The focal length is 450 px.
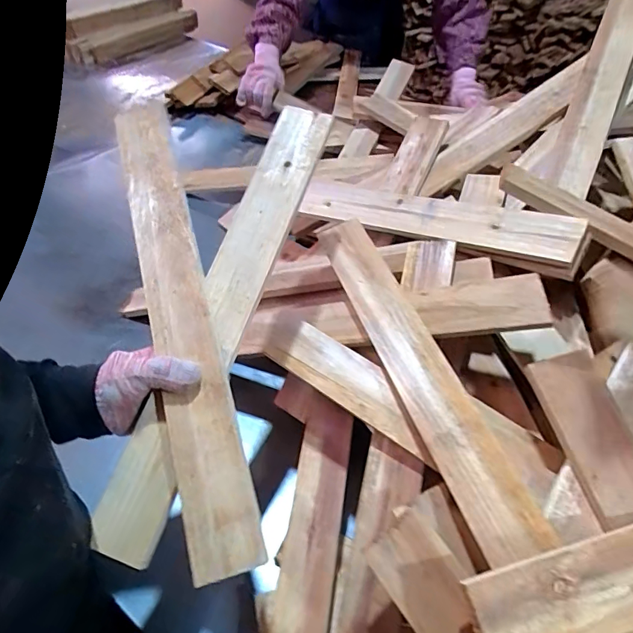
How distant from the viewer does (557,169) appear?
1.961 ft

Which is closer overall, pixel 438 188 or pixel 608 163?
pixel 438 188

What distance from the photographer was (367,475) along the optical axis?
477 millimetres

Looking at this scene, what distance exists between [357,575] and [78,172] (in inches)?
42.85

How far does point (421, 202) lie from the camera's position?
639mm

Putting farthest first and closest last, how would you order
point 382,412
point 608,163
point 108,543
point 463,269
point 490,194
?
point 608,163, point 490,194, point 463,269, point 382,412, point 108,543

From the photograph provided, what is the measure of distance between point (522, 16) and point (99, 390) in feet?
6.949

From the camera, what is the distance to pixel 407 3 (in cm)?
202.8

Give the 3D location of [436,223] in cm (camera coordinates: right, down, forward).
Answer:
(16.2, -12.5, 60.3)

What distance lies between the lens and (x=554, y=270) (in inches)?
20.71

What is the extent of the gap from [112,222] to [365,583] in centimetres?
87.9

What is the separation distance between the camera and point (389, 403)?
483 mm

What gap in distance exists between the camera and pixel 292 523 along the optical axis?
1.679 feet

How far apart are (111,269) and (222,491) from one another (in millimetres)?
627

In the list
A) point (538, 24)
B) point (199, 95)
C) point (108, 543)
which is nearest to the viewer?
point (108, 543)

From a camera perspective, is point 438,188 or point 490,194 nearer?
point 490,194

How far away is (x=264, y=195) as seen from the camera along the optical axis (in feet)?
1.596

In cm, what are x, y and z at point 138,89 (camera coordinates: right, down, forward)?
(-56.8, -72.1, 142.7)

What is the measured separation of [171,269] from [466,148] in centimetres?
51.5

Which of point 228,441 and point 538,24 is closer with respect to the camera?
point 228,441

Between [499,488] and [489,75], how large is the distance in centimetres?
215.8

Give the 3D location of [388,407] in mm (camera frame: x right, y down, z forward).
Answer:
(77, 97, 482)

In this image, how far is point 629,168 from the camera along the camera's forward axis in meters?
0.599
